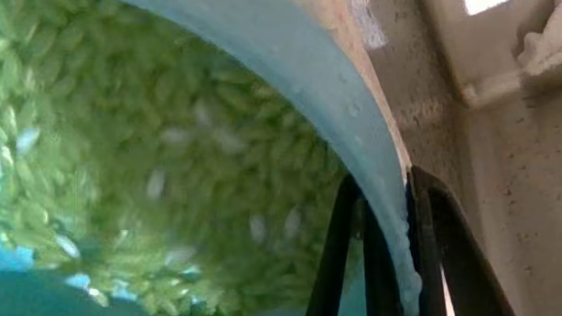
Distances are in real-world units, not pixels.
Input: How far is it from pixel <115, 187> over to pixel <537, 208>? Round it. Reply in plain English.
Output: roughly 18 cm
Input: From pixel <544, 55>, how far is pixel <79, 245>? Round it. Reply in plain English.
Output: My estimate is 24 cm.
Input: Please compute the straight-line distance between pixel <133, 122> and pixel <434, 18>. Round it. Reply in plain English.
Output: Best guess: 20 cm.
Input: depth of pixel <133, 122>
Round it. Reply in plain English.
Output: 15 cm or so.
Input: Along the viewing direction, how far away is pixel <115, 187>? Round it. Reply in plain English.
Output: It's roughly 16 cm from the lens.
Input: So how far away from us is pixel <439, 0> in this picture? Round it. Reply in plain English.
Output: That's 30 cm.
